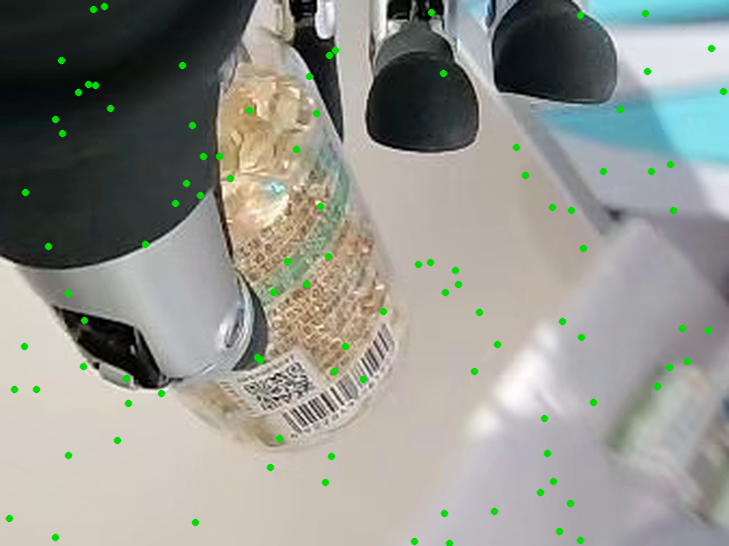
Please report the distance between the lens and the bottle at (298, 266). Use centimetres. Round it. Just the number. 11
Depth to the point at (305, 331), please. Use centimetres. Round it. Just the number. 11
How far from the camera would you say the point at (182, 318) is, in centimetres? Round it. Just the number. 8
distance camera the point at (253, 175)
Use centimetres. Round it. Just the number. 10
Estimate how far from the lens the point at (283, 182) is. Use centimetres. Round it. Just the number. 10
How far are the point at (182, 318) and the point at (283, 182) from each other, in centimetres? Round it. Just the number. 3
